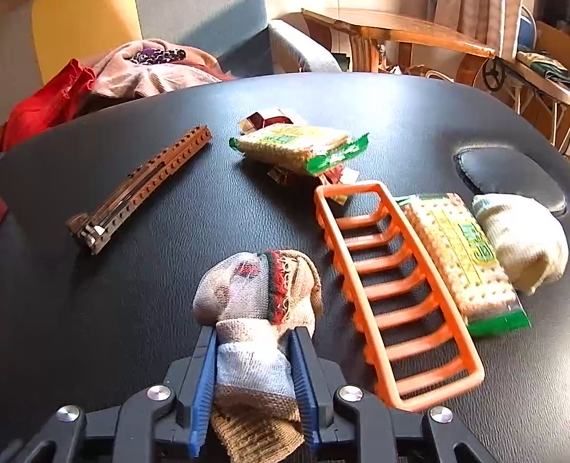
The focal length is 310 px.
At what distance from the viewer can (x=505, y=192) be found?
0.24m

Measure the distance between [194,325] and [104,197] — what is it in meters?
0.16

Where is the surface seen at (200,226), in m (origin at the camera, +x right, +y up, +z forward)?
(-0.058, 0.004, 0.205)

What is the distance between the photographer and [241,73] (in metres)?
0.85

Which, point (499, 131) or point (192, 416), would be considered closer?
point (192, 416)

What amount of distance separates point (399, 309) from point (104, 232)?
19.6 centimetres

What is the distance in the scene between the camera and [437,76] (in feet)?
2.29

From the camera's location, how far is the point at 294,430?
0.09 meters

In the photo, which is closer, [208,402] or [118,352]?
[208,402]

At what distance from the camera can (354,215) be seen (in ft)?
0.69

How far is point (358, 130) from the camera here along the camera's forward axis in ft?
0.96

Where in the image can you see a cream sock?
(521, 240)

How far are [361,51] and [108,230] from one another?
785 millimetres

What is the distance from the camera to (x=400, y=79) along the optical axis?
415mm

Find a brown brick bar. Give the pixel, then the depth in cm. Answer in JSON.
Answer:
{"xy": [145, 184], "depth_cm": 21.6}

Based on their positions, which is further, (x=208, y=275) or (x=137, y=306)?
(x=137, y=306)

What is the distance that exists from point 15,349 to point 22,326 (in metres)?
0.02

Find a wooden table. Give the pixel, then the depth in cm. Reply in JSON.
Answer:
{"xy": [397, 32], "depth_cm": 63.3}

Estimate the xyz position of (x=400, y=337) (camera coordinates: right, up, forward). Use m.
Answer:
(0.062, -0.055, 0.146)

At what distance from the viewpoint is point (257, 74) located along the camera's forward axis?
86.1cm

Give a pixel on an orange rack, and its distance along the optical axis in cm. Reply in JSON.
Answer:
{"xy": [391, 294], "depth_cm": 16.1}
